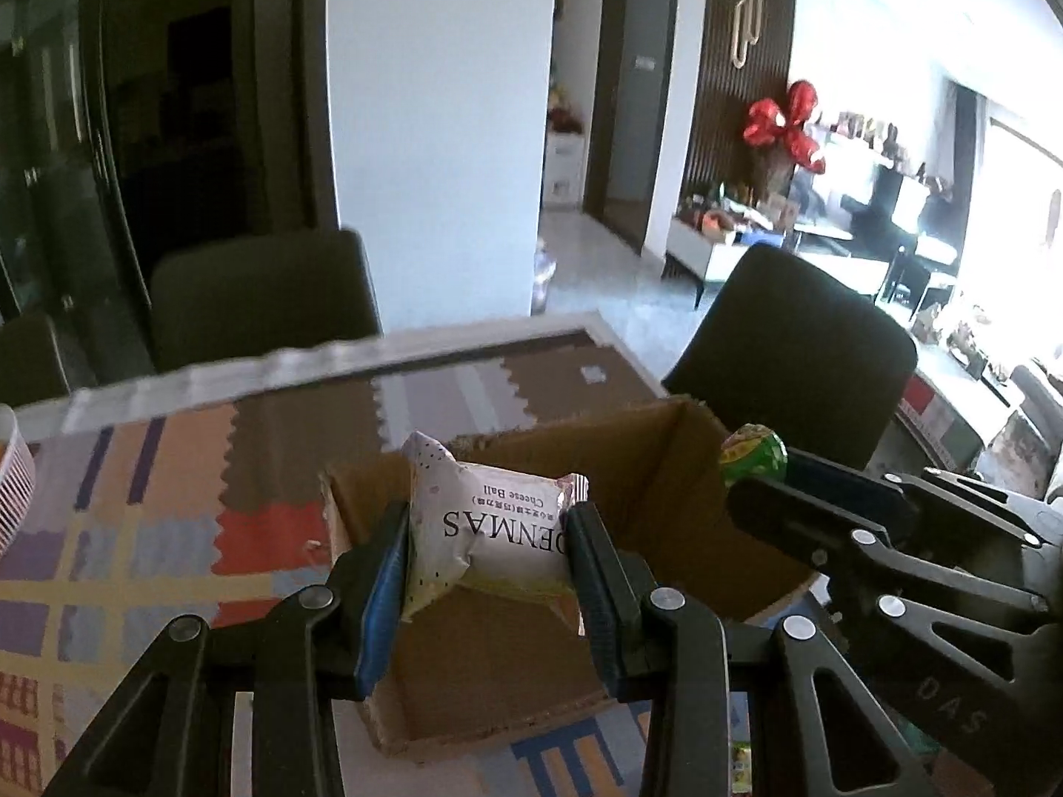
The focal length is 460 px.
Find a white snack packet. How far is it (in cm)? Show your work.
Location: (485, 527)
Edges: (411, 525), (562, 526)
Size in the image = sqrt((562 - 411)^2 + (526 - 525)^2) = 151 px
Real size ≈ 3.8 cm
Depth = focal length * real size / size in the image = 460 * 3.8 / 151 = 11.6 cm
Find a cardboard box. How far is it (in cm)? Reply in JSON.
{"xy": [481, 667], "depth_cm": 27.7}
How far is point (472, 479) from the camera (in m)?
0.114
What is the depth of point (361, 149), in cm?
105.6
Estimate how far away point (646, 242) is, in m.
2.600
